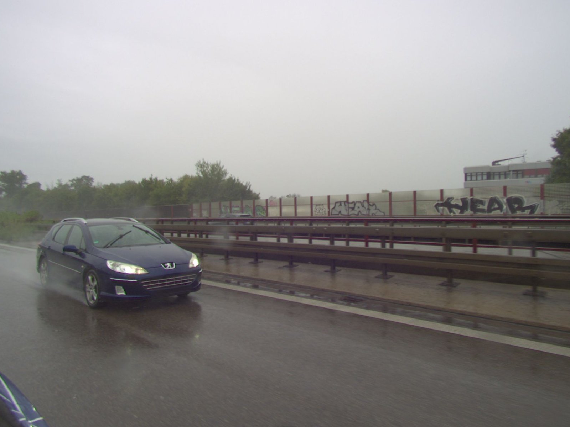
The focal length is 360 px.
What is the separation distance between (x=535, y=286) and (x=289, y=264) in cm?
533

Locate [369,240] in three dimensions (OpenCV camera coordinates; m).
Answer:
(2.01, 0.63, 8.48)

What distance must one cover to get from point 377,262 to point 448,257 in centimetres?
139

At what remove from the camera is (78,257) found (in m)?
7.17

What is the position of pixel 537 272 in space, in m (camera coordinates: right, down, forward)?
(3.85, 0.87, 5.39)

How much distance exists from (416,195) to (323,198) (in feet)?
28.7

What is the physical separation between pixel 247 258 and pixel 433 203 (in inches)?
767

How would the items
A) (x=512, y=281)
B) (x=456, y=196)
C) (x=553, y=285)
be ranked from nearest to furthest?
(x=553, y=285) < (x=512, y=281) < (x=456, y=196)

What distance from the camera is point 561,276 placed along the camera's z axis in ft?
17.1

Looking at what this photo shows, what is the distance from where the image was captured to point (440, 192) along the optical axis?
2572 centimetres

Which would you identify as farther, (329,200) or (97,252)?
(329,200)

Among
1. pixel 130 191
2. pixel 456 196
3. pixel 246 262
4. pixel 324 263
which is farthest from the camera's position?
pixel 130 191

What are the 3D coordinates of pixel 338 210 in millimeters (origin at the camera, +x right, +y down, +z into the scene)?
(4736, -292, 31600)

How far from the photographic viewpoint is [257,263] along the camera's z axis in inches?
391

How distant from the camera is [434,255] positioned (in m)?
6.42

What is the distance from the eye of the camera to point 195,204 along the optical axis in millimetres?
48083

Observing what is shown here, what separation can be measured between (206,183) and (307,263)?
39.9 metres

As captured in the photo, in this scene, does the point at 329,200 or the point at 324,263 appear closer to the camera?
the point at 324,263

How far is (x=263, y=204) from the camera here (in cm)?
3815

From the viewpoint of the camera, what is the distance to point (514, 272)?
563cm

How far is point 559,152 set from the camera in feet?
76.5

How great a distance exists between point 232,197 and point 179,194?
1085 centimetres

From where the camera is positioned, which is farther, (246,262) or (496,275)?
(246,262)
